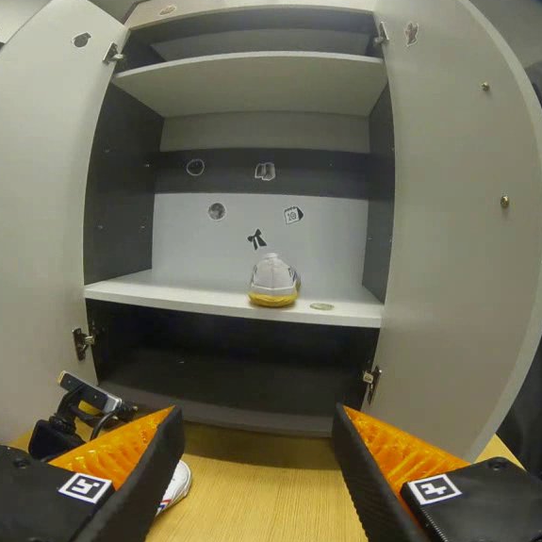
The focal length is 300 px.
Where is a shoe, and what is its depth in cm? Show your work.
Position in the image: (273, 276)
Endpoints: (252, 277), (299, 284)
Span in the image = √((299 - 252)² + (284 - 277)²) = 48 px
Actual span ≈ 6.7 cm
Depth = focal length × actual span / span in the image = 300 × 6.7 / 48 = 41.9 cm
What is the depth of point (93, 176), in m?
0.410
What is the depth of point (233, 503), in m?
0.314
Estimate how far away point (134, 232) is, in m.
0.583
